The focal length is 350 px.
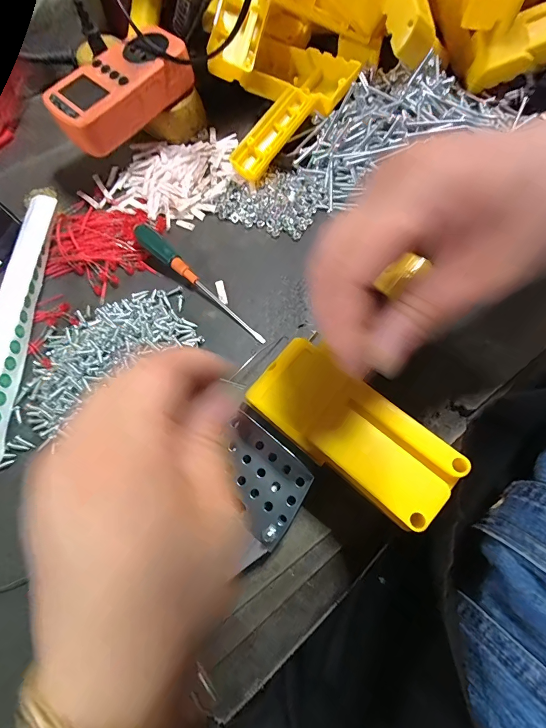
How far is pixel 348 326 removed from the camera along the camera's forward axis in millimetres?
141

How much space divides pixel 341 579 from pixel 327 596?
0.01 meters

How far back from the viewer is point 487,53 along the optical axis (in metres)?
0.34

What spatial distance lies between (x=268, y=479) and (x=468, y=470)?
0.327ft

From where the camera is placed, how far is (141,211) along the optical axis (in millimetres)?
325

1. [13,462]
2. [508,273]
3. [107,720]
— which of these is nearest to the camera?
[107,720]

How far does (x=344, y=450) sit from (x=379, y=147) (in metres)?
0.27

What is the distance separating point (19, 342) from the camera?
0.26 meters

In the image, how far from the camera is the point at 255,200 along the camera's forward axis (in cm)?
32.5

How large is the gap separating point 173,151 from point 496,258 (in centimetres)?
34.5

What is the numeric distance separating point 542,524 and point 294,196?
0.30m

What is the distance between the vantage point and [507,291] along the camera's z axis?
13.2 cm

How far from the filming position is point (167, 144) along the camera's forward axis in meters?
0.36

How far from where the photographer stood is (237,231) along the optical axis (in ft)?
1.04

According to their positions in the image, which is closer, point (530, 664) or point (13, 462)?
point (530, 664)

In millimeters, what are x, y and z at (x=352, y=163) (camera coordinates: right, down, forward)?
(70, -175, 310)

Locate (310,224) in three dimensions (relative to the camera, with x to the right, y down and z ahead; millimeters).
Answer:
(33, -122, 310)

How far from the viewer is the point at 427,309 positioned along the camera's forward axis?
0.454 ft

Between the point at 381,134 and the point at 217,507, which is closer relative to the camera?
the point at 217,507

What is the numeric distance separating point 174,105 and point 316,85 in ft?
0.48

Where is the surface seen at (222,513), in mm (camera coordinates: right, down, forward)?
(-18, 53, 125)

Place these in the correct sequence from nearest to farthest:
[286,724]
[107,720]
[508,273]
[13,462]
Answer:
[107,720] < [508,273] < [13,462] < [286,724]

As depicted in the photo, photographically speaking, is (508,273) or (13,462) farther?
(13,462)
